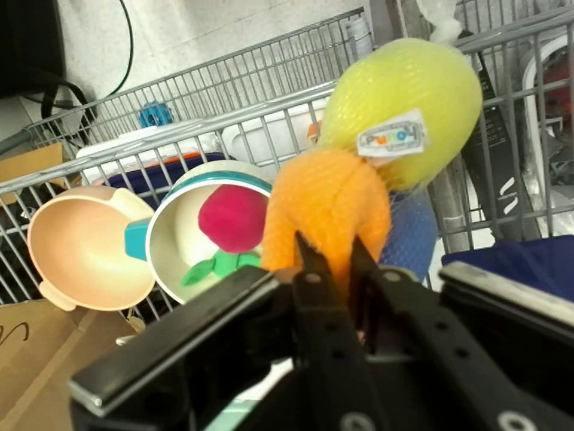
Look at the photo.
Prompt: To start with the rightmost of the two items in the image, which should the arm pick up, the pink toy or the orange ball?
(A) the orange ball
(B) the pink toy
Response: A

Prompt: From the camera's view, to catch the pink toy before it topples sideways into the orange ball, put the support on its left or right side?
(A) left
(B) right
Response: B

